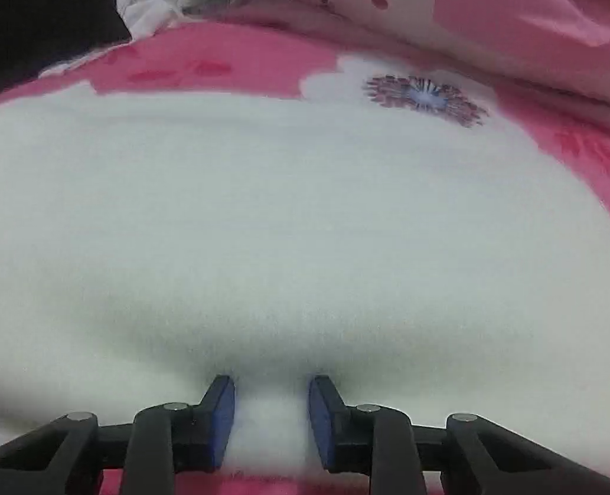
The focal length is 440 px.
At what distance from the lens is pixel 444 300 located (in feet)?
0.477

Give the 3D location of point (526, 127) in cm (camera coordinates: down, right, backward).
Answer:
(-13.6, 24.4, -43.2)

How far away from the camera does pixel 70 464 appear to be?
0.064 metres

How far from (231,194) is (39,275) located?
0.294 feet

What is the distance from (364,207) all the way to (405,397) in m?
0.082

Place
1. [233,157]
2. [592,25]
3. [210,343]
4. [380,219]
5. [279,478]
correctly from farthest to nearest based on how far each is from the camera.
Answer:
[592,25] > [233,157] > [380,219] > [210,343] > [279,478]

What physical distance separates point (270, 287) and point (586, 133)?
49.6 centimetres

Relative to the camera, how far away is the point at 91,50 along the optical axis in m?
0.485

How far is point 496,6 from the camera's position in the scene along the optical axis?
394mm

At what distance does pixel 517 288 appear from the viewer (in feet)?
0.541

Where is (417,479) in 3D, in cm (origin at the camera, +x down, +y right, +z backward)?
(3.9, 2.0, -6.6)

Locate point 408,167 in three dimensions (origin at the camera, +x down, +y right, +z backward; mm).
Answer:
(-43, 56, -230)

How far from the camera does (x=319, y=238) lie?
164 millimetres

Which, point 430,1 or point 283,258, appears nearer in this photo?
point 283,258

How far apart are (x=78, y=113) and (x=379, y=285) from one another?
0.243m

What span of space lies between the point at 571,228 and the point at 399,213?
107 mm

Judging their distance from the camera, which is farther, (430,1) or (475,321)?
(430,1)

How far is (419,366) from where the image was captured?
133mm

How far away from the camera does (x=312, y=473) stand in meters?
0.118

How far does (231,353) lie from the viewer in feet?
0.455

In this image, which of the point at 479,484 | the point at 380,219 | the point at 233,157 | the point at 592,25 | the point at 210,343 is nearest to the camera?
the point at 479,484

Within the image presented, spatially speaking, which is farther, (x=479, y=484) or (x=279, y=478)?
(x=279, y=478)
